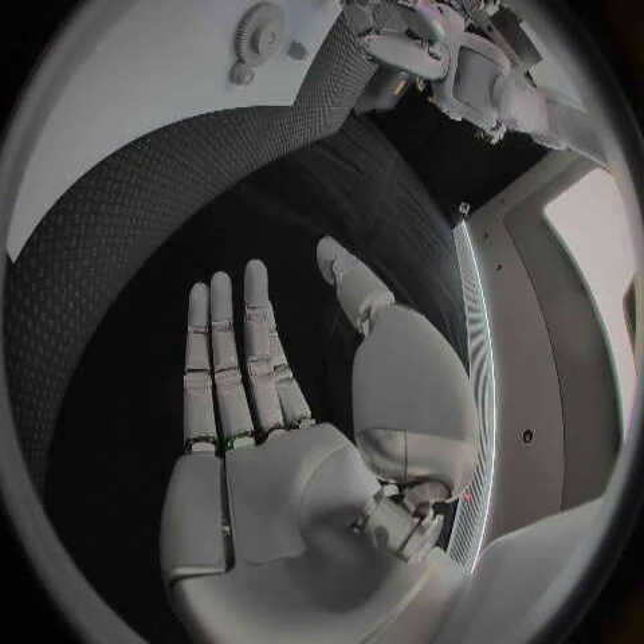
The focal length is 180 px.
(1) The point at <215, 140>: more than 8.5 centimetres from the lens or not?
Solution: Yes.
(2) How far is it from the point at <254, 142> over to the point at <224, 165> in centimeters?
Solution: Approx. 6.5 centimetres.
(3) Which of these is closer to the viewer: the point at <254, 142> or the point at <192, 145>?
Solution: The point at <192, 145>.
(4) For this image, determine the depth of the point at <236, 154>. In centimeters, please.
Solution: Approx. 22.1 centimetres.
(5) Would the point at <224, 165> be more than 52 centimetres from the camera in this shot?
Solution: No.
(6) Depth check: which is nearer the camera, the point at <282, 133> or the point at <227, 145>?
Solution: The point at <227, 145>.
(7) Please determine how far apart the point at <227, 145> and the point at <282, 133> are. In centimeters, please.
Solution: Approx. 15.4 centimetres.
